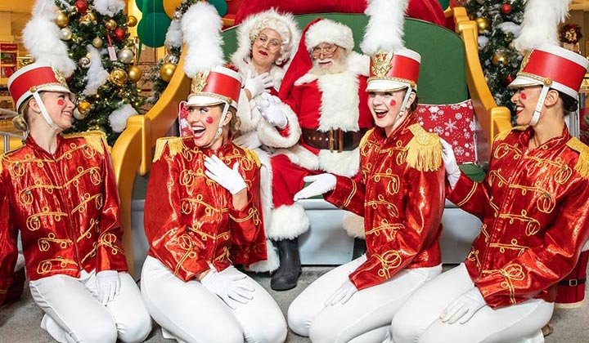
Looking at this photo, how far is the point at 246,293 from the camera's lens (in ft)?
8.11

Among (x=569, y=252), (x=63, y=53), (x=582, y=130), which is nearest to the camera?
(x=569, y=252)

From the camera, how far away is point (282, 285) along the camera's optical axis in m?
3.18

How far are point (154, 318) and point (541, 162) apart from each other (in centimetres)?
156

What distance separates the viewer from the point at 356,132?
11.4 ft

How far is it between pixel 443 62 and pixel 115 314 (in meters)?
2.48

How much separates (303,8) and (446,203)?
5.57 feet

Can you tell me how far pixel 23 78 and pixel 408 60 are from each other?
5.12ft

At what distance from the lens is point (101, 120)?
13.2 feet

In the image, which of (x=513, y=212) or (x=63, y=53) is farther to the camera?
(x=63, y=53)

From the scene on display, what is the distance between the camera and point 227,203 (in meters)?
2.61

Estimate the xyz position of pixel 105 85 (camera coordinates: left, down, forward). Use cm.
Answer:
(119, -54, 401)

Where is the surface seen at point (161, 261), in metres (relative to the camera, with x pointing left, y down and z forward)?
(0.53, 0.36, 2.53)

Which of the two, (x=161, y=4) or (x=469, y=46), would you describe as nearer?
(x=469, y=46)

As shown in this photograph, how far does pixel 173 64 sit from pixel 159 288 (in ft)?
7.30

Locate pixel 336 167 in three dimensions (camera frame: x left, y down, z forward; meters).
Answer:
(-0.22, -0.02, 3.39)

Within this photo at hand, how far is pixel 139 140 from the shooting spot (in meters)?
3.24

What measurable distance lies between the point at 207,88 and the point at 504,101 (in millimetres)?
2553

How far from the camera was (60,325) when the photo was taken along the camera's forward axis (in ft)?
8.13

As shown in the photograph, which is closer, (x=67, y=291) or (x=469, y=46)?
(x=67, y=291)

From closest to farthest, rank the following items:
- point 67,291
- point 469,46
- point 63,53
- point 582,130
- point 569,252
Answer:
point 569,252, point 67,291, point 63,53, point 469,46, point 582,130

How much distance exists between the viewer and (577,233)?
211 cm

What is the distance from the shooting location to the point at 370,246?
2477 millimetres
